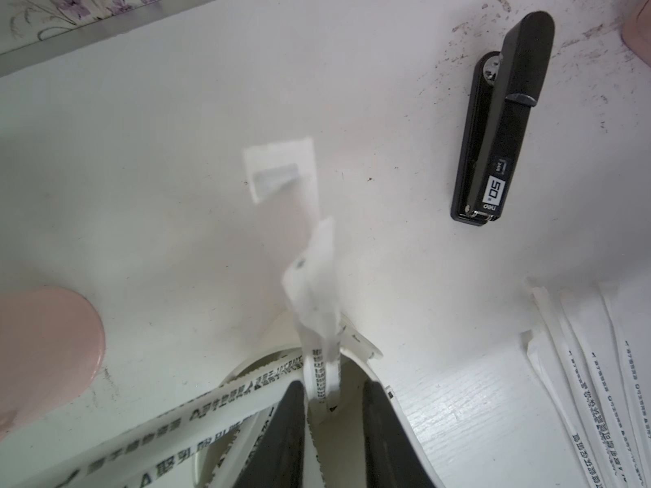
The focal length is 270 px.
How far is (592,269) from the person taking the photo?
0.24 m

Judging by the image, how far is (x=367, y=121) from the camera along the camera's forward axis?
249 millimetres

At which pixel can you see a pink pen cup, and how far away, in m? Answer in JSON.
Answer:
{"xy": [18, 351], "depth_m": 0.176}

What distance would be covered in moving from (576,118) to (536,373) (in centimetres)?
22.9

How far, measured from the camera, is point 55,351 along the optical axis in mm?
197

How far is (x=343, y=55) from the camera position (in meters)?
0.25

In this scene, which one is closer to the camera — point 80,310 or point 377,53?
point 80,310

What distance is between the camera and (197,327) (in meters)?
0.24

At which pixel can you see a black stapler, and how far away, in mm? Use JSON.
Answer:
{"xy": [500, 113], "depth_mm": 201}

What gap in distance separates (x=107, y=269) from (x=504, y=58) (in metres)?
0.36

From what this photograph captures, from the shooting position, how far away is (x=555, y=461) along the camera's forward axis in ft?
0.77

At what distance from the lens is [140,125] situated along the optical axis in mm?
248

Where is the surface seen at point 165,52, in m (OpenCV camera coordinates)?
(-0.141, -0.161, 0.251)

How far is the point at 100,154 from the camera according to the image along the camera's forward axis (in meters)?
0.25

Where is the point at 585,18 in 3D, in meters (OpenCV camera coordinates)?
(0.259, -0.210, 0.254)

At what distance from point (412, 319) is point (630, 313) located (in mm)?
209

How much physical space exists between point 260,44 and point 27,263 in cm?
26.5
